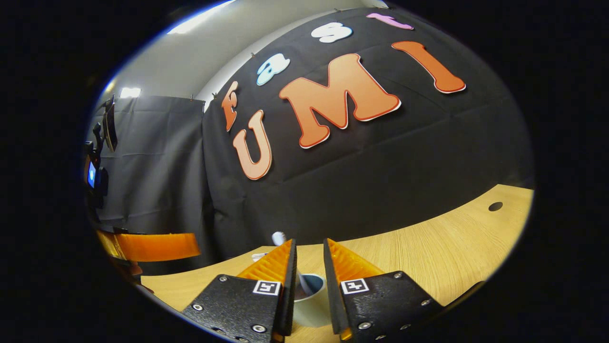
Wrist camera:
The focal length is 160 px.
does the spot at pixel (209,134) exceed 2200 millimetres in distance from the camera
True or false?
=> false
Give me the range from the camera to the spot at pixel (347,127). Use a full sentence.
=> The picture puts the spot at pixel (347,127) at a depth of 421 millimetres.
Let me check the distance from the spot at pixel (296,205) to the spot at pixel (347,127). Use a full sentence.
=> Measured in 3D, the distance from the spot at pixel (296,205) to the spot at pixel (347,127) is 365 millimetres.
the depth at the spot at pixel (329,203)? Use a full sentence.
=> Along the camera's viewing axis, the spot at pixel (329,203) is 491 millimetres out.
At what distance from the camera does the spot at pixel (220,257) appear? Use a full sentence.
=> The spot at pixel (220,257) sits 782 millimetres from the camera.
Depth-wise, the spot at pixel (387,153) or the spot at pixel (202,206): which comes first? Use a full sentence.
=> Of the two, the spot at pixel (387,153) and the spot at pixel (202,206), the one nearest the camera is the spot at pixel (387,153).
